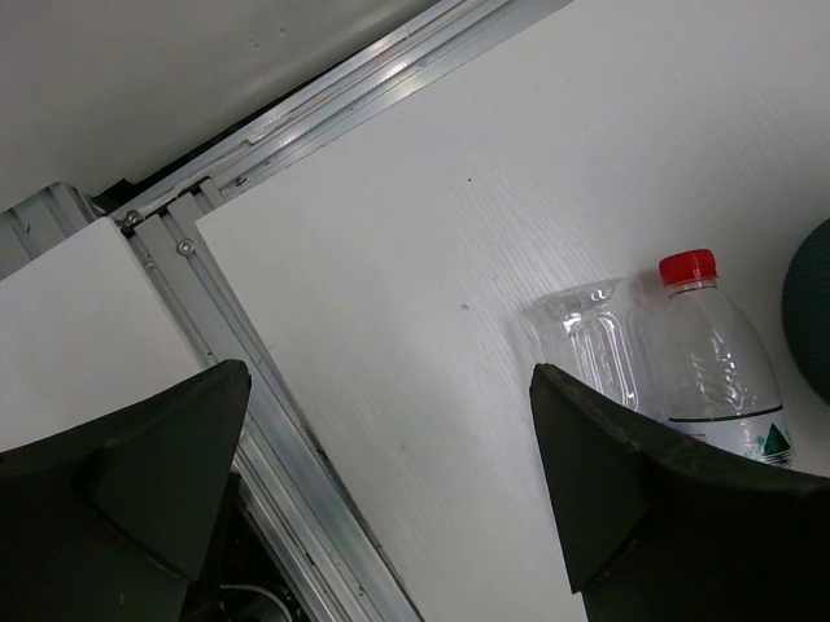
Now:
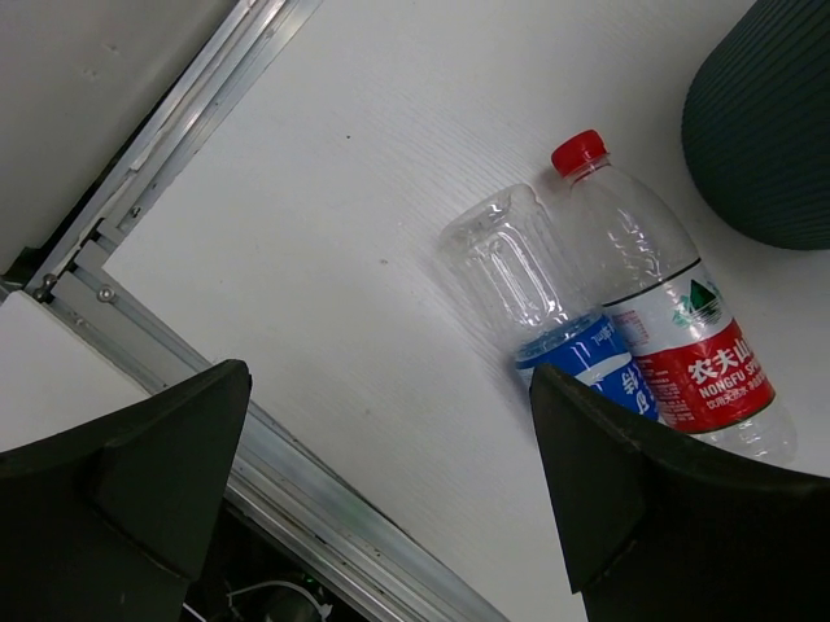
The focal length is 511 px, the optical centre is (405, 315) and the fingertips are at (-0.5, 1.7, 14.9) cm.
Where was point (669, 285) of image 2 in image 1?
[746, 422]
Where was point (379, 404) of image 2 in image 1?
[416, 443]
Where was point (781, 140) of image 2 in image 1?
out of view
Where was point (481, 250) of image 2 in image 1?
[567, 327]
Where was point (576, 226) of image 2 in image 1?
[666, 335]
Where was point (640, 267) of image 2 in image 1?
[722, 394]
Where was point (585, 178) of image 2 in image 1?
[687, 293]
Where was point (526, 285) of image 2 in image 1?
[607, 374]
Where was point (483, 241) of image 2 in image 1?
[569, 319]
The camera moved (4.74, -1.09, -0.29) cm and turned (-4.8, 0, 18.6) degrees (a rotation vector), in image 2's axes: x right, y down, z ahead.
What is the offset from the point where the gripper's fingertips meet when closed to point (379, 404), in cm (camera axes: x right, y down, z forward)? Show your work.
In image 1: (416, 443)
Lens distortion: small
Without the rotation = (416, 443) rotated by (4.8, 0, -18.6) degrees = (449, 389)
Shift in x = 449 - 379 = 70 px
Pixels from centre = 449 - 405 = 44 px
Depth = (focal length × move right - pixels from centre × move ahead) / shift = (511 × 4.74 - 44 × (-0.29)) / 70 = (2422.14 - (-12.76)) / 70 = 2434.9 / 70 = 34.8 cm
Right of the camera = (x - centre x) × depth / focal length = (379 - 405) × 34.8 / 511 = -1.8 cm
Down from the camera = (y - centre y) × depth / focal length = (404 - 315) × 34.8 / 511 = 6.1 cm
From the fingertips = (right, down, depth) - fingertips = (-1.8, 6.1, 34.8) - (-0.5, 1.7, 14.9) = (-1.3, 4.4, 19.9) cm
If I closed now, would that point be between the fingertips? no
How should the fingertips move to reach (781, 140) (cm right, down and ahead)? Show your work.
In image 1: out of view, so can't triangulate
Estimated depth ≈ 24.9 cm
Right of the camera ≈ 18.6 cm
Down from the camera ≈ -8.7 cm
From the fingertips = (right, down, depth) - fingertips = (18.6, -8.7, 24.9) - (-0.5, 1.7, 14.9) = (19.1, -10.4, 10.0) cm
If I closed now, would that point be between the fingertips? no
